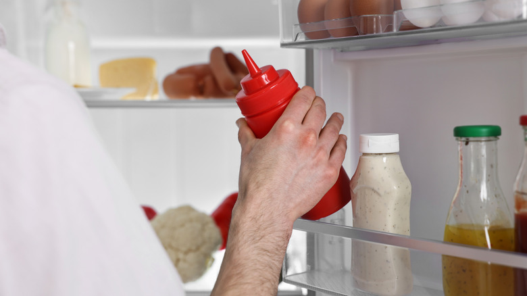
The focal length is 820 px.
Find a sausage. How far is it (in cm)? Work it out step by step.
Location: (222, 71)
Edge pixels: (213, 48), (230, 94)
Size in the image = √((230 − 213)² + (94 − 48)²) = 49 px
True size ≈ 7.9 cm
Distance from the camera = focal length × true size ÷ size in the image = 820 × 7.9 ÷ 49 = 132.2 cm
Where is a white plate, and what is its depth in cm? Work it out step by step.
Location: (103, 92)
Edge pixels: (79, 93), (134, 90)
Size in the image = √((134 − 79)² + (93 − 90)²) = 55 px
True size ≈ 8.8 cm
Distance from the camera = focal length × true size ÷ size in the image = 820 × 8.8 ÷ 55 = 131.2 cm
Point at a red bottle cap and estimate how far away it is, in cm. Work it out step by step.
Location: (263, 88)
Edge pixels: (236, 100), (292, 75)
Size in the image = √((292 − 236)² + (100 − 75)²) = 61 px
True size ≈ 6.0 cm
Distance from the camera = focal length × true size ÷ size in the image = 820 × 6.0 ÷ 61 = 80.7 cm
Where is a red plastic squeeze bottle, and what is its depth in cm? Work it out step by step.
Location: (269, 109)
Edge pixels: (242, 51), (337, 210)
Size in the image = √((337 − 242)² + (210 − 51)²) = 185 px
True size ≈ 18.2 cm
Distance from the camera = focal length × true size ÷ size in the image = 820 × 18.2 ÷ 185 = 80.7 cm
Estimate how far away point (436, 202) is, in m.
0.861
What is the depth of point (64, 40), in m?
1.353
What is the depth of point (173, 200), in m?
1.467
